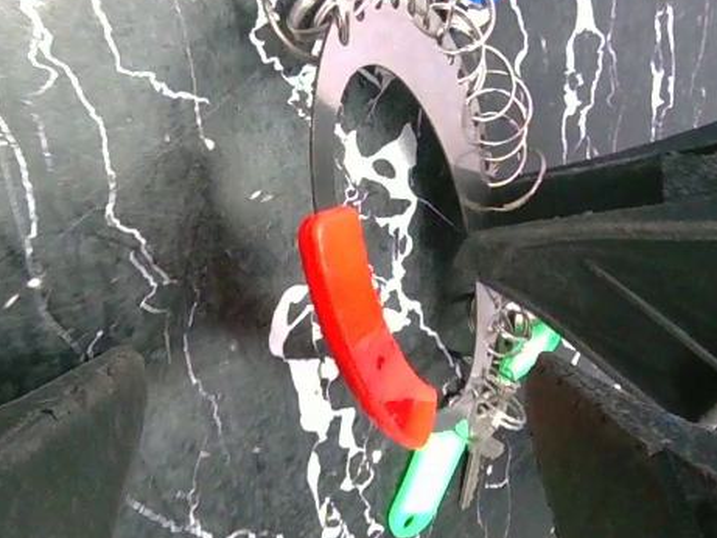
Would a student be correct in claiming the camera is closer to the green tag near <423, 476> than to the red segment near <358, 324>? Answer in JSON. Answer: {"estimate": "no"}
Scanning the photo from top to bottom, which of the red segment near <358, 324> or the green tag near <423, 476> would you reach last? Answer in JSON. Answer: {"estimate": "the green tag"}
